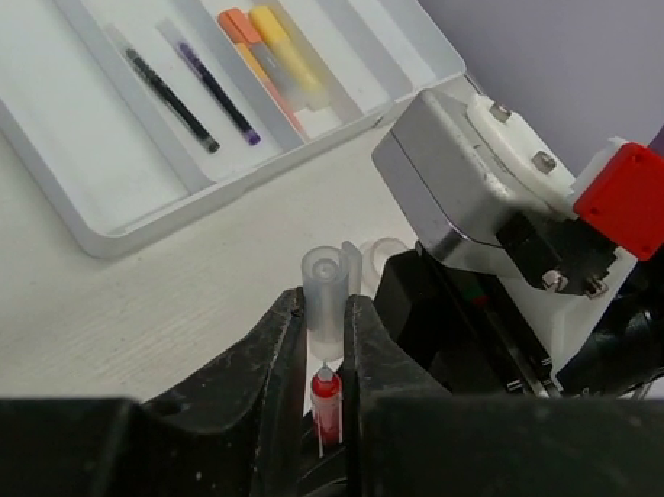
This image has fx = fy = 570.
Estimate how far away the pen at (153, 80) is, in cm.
49.4
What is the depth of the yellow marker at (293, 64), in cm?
55.6
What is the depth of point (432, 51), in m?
0.66
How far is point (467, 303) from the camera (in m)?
0.17
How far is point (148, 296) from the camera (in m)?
0.42
